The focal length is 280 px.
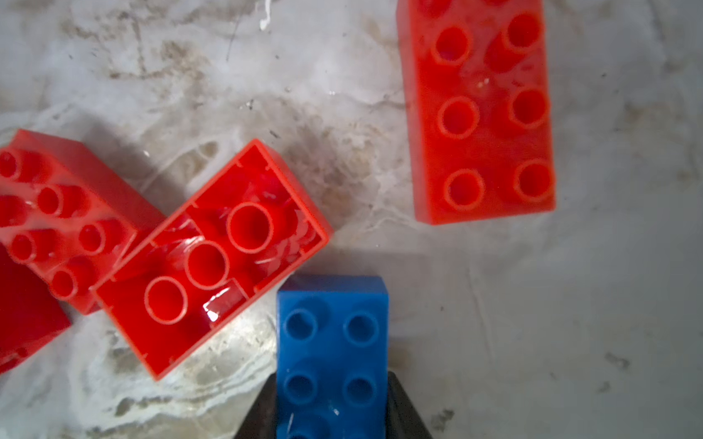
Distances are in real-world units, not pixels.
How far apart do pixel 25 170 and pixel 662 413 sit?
0.211 metres

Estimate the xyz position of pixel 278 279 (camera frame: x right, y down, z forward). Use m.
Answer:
(-0.021, 0.016, 0.078)

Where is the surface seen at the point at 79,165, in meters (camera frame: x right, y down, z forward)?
(-0.089, -0.017, 0.085)

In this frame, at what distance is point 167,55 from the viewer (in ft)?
0.310

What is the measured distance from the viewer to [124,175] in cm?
9.7

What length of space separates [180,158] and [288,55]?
51mm

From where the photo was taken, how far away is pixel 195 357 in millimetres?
99

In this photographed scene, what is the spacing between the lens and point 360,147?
3.71 inches

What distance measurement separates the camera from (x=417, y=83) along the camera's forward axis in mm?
77

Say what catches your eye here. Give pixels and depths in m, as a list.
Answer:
- upturned red brick (215, 257): 0.081 m
- blue brick (331, 319): 0.077 m

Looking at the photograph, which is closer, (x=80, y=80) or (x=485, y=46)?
(x=485, y=46)

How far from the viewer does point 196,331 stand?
0.083 meters

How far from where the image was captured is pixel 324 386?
77 millimetres

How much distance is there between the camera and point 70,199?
3.10 inches

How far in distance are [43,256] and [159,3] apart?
87 millimetres

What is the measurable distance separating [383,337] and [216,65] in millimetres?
99
